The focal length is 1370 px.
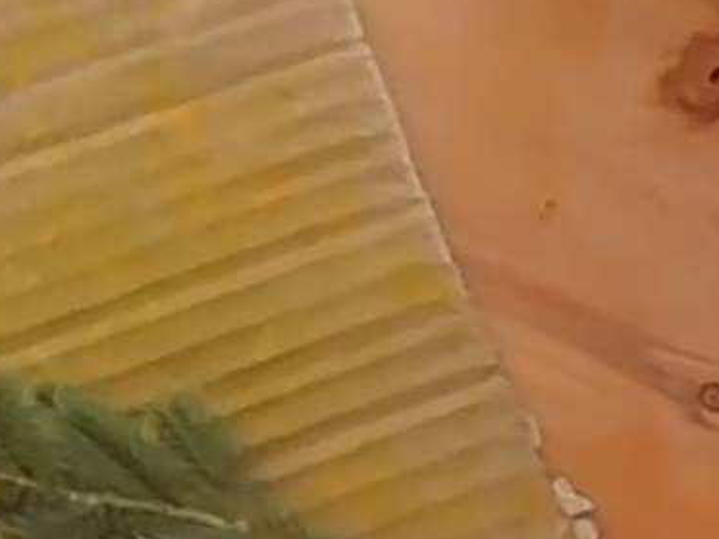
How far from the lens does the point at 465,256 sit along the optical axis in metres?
0.277

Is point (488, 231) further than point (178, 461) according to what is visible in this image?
Yes

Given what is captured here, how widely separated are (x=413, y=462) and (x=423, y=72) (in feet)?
0.269

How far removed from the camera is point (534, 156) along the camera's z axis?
28.2cm

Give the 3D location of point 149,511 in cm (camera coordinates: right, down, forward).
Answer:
(-3.8, 4.3, 24.8)

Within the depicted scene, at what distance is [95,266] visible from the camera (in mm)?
271

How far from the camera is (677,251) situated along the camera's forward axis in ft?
0.910

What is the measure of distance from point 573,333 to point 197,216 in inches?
3.09

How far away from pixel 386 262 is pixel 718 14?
0.299 ft

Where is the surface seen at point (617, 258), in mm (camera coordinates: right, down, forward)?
(52, -2, 277)

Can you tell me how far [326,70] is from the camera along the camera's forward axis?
11.16 inches

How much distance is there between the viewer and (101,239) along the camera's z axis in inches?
10.73

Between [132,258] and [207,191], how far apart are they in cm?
2.0

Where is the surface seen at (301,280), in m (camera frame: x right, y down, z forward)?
(-0.011, 0.002, 0.271)

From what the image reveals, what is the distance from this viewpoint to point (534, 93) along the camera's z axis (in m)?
0.286

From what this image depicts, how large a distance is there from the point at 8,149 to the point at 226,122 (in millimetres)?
44

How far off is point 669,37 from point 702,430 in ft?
0.275

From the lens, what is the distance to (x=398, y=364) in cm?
26.6

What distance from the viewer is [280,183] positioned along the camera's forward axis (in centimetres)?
27.6

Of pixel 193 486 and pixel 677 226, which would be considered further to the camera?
pixel 677 226

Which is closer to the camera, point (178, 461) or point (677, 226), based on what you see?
point (178, 461)
